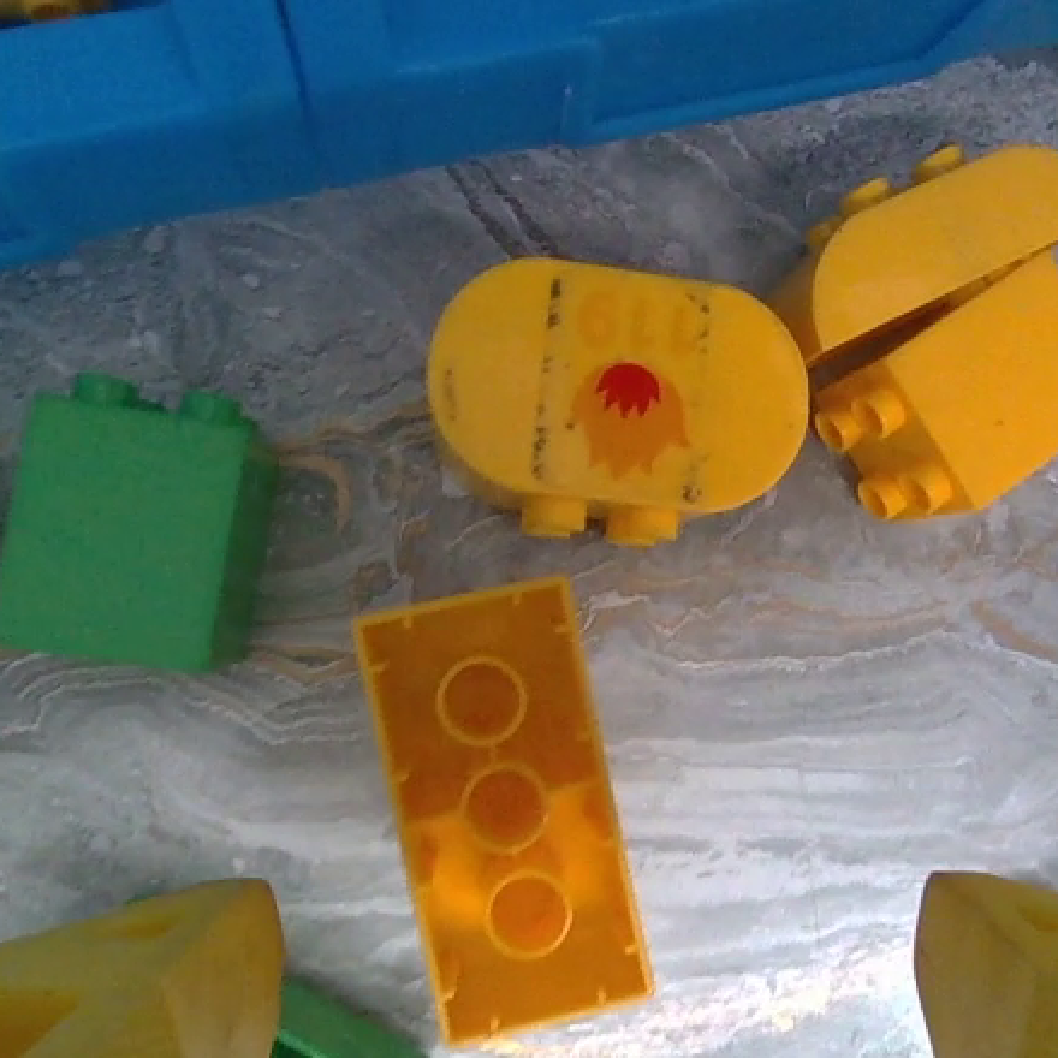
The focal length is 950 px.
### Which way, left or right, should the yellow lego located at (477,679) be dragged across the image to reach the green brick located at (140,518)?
left

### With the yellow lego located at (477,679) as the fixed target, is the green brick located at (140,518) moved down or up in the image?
down

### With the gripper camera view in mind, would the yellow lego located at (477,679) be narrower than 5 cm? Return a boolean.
True

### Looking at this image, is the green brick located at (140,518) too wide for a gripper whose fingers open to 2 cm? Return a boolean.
True

